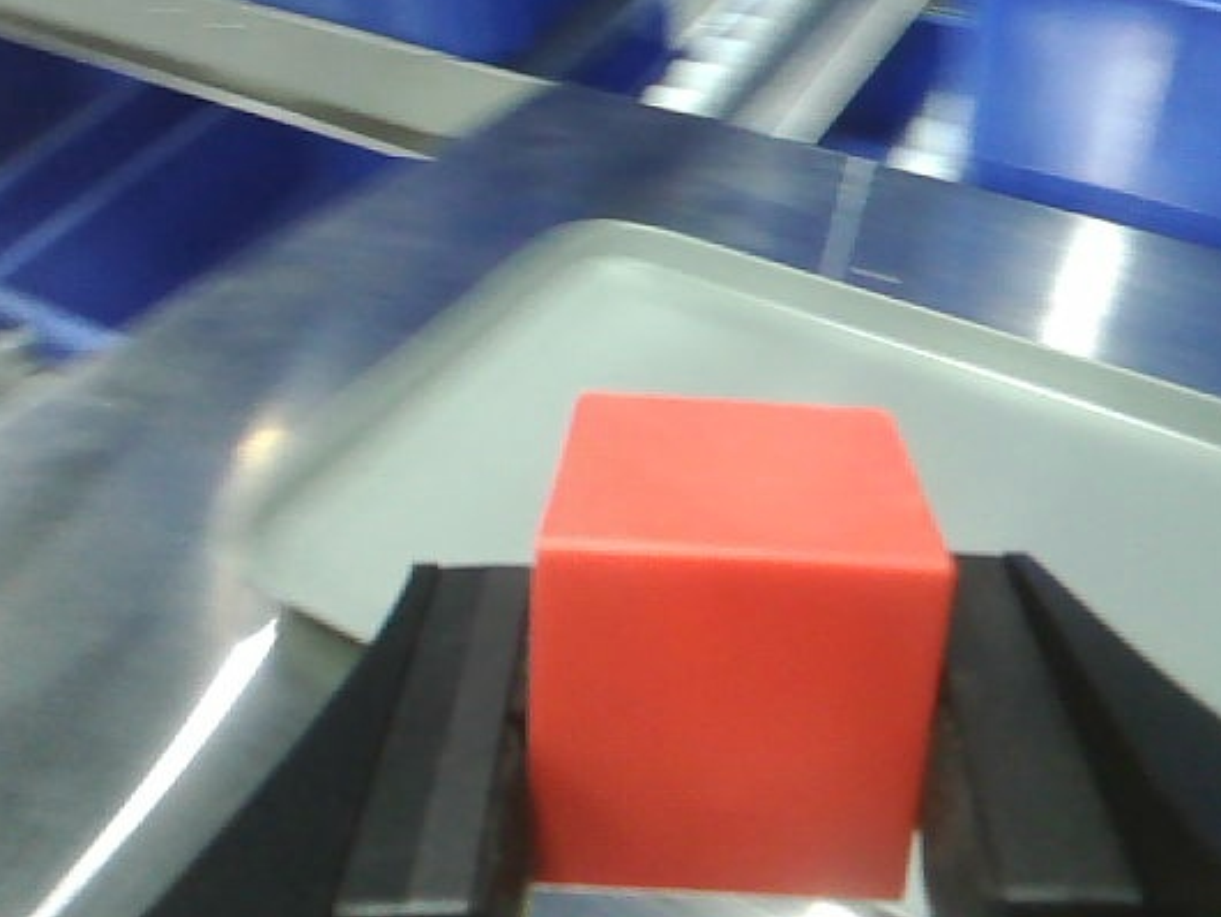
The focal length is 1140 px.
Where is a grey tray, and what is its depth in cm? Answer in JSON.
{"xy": [1134, 482], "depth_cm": 41.5}
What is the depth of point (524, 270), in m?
0.504
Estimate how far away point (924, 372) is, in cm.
46.5
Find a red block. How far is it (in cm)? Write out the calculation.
Pixel: (740, 630)
Edge pixels: (528, 637), (942, 656)
Size in the image = sqrt((942 - 528)^2 + (656 - 637)^2) = 414 px
Physical size: about 3.4 cm
Depth = focal length * physical size / size in the image = 1140 * 3.4 / 414 = 9.4 cm
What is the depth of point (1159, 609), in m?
0.369
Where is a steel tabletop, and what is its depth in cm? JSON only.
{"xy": [120, 482], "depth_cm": 41.0}
